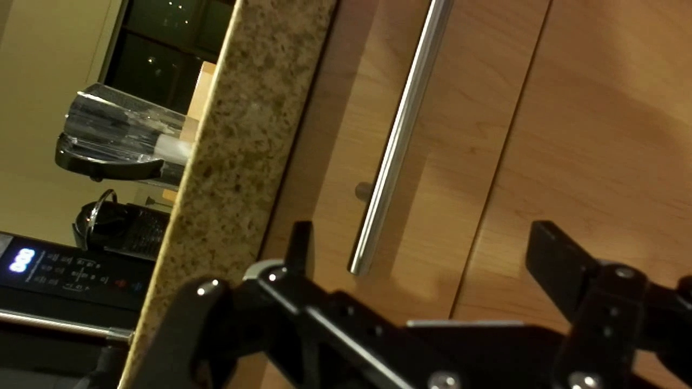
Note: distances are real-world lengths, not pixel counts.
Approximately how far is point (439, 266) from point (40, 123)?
4.65 metres

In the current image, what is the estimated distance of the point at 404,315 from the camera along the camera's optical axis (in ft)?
0.77

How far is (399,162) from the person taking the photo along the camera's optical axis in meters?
0.19

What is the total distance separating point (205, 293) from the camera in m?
0.10

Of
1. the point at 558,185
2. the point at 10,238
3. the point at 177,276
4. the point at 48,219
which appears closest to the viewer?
the point at 177,276

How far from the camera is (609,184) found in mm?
267

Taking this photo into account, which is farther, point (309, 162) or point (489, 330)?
point (309, 162)

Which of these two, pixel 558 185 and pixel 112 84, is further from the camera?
pixel 112 84

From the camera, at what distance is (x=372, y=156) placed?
222 millimetres

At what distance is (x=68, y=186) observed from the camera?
12.498 ft

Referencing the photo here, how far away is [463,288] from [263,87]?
16.6 centimetres

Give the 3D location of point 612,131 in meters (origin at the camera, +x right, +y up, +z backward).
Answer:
(0.175, 0.043, -0.264)

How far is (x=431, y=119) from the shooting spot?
22.9 cm

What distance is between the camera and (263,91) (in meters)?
0.17

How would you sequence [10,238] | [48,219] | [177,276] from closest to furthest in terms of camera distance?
[177,276], [10,238], [48,219]

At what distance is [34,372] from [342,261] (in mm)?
553

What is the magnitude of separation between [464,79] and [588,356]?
18.7 cm

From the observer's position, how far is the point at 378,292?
22.9 cm

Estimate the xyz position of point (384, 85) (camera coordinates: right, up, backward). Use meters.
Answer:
(0.020, 0.061, -0.220)

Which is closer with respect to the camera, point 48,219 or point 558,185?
point 558,185

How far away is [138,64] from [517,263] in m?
4.58

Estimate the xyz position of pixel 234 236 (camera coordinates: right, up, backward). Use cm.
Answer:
(-5.0, -1.8, -17.4)

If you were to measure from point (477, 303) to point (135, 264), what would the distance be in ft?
1.92
